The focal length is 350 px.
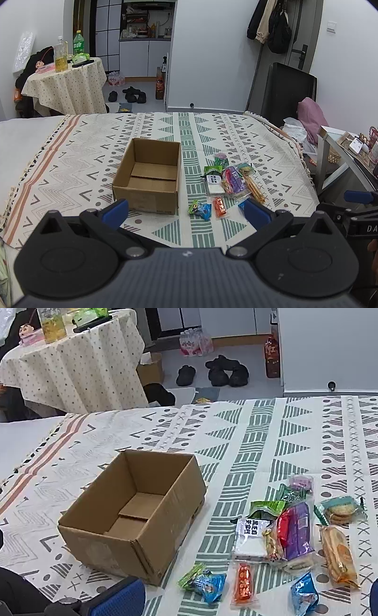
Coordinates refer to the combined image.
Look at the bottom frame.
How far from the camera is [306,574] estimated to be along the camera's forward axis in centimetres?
41.1

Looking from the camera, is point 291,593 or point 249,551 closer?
point 291,593

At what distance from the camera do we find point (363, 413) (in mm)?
757

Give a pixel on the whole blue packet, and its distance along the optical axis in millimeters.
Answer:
(304,596), 386 millimeters

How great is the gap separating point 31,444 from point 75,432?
6.34 inches

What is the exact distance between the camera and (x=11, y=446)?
1.09 metres

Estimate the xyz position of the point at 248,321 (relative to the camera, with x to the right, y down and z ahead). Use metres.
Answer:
(0.479, -1.241, 2.881)

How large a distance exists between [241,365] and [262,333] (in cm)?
80.5

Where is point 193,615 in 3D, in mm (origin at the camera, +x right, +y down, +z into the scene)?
(0, 204, 440)

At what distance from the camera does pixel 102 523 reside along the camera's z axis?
1.957 feet

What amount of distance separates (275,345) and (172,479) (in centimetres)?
177.7

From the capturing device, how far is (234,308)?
9.345 ft

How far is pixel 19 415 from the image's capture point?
1.73 m

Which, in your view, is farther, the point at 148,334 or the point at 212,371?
the point at 148,334

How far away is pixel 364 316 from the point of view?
150.1 cm

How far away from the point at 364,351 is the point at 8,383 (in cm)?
168.3

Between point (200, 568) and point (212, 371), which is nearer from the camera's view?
point (200, 568)

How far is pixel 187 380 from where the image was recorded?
243.8 cm
